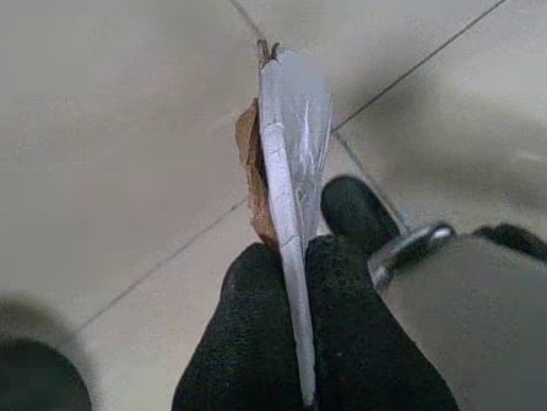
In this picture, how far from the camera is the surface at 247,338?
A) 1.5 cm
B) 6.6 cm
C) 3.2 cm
B)
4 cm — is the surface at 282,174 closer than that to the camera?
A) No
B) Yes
A)
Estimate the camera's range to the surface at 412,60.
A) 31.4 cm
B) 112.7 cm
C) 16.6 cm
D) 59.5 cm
D)
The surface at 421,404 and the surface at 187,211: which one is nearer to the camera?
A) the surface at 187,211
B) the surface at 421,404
B)
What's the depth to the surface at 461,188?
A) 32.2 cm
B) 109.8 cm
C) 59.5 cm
C)
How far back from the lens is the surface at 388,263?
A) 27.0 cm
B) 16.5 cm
A)
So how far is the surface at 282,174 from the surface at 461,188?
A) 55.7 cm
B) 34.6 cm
A)
